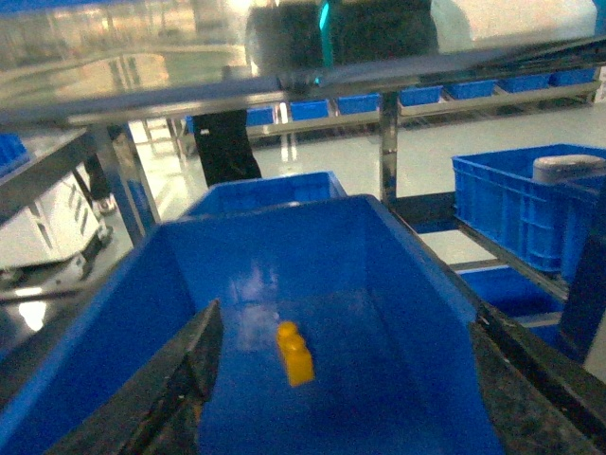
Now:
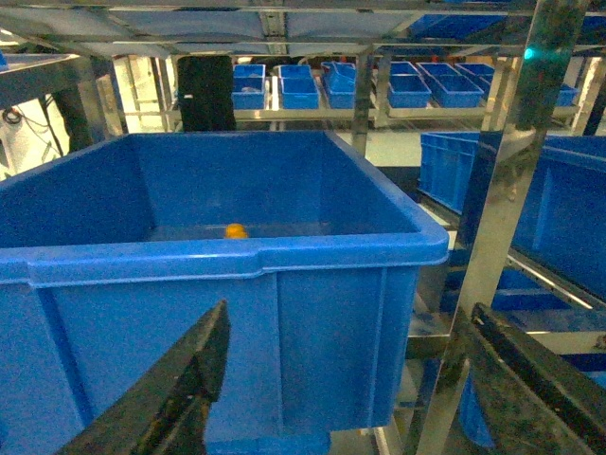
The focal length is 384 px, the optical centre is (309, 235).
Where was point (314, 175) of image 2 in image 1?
[357, 243]
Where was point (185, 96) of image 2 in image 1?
[201, 131]
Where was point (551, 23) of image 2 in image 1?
out of view
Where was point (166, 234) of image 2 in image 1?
hidden
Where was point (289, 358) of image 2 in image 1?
out of view
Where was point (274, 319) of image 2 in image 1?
out of view
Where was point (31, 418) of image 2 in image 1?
out of view
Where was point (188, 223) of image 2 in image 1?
[230, 304]
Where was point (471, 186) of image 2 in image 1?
[573, 311]
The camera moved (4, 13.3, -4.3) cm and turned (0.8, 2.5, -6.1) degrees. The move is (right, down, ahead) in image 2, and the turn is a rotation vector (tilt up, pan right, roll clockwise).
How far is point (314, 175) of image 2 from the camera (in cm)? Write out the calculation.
Same point in image 1: (357, 243)
Lens distortion: small
Corrected for the turn = (357, 243) rotated by (-0.8, -2.5, 6.1) degrees = (339, 252)
Shift in y = 252 - 175 = 77 px
Pixels from centre = 252 - 235 = 17 px
Depth = (focal length * move down - pixels from centre * move ahead) / shift = (384 * 13.3 - 17 * (-4.3)) / 77 = (5107.2 - (-73.1)) / 77 = 5180.3 / 77 = 67.3 cm
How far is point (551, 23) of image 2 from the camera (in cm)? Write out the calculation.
Same point in image 1: out of view, so can't triangulate
Depth: about 26.8 cm
